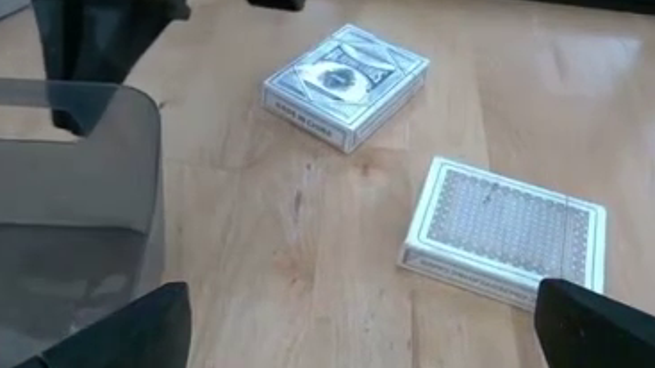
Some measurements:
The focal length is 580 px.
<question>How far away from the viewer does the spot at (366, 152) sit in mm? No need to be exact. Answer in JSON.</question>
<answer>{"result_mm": 339}</answer>
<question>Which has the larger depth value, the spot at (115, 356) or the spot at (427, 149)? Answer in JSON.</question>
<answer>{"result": "spot at (427, 149)"}</answer>
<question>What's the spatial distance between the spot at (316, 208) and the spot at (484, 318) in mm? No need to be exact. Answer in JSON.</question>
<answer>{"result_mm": 100}</answer>
